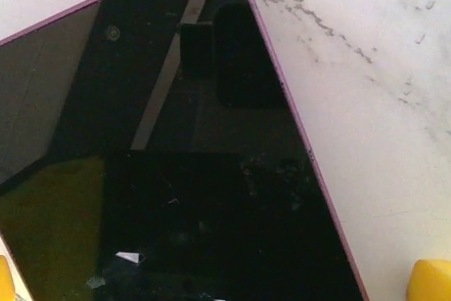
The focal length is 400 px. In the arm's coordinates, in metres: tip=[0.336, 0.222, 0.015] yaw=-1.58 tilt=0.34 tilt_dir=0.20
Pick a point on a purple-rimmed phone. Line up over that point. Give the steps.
Purple-rimmed phone: at (158, 181)
Going straight down, the gripper lands at: (210, 278)
Offset right in the picture ≈ -0.012 m
Offset up in the picture ≈ 0.023 m
Picture right, in the arm's axes = (cos(yaw), sin(yaw)) = (cos(-1.58), sin(-1.58)) = (-0.009, -1.000)
Picture up, in the arm's axes = (-sin(yaw), cos(yaw)) = (1.000, -0.009)
Move = offset right × picture right + offset up × picture up = -0.012 × (-0.009, -1.000) + 0.023 × (1.000, -0.009) = (0.023, 0.012) m
New position = tip + move = (0.336, 0.222) + (0.023, 0.012) = (0.359, 0.234) m
Distance to move = √(0.023² + 0.012²) = 0.026 m
Lined up before moving (within 0.02 m)? 0.026 ≥ 0.02, so no
